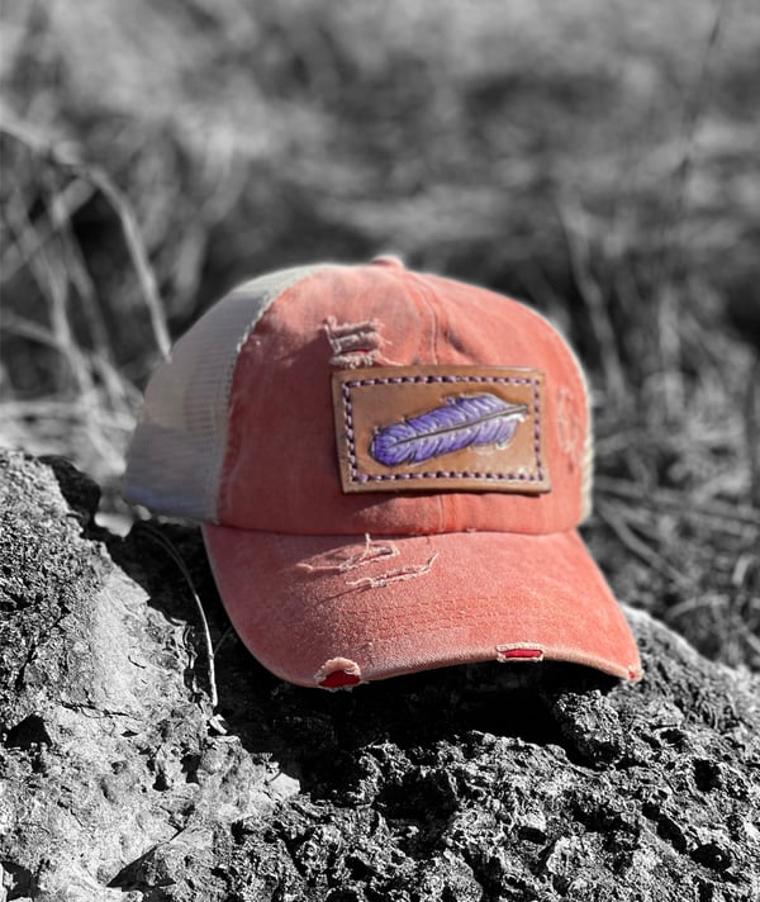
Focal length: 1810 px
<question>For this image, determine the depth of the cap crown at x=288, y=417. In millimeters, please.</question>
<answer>It's about 728 millimeters away.</answer>
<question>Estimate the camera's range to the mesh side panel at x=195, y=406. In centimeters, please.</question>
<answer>Maybe 74.8 centimeters.</answer>
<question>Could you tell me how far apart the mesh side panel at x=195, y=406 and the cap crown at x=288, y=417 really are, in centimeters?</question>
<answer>I'd say 4.5 centimeters.</answer>
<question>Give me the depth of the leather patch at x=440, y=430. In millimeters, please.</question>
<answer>Maybe 719 millimeters.</answer>
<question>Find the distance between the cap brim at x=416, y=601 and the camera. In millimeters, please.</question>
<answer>It's roughly 682 millimeters from the lens.</answer>
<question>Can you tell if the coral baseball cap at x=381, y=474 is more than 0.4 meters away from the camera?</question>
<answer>yes</answer>
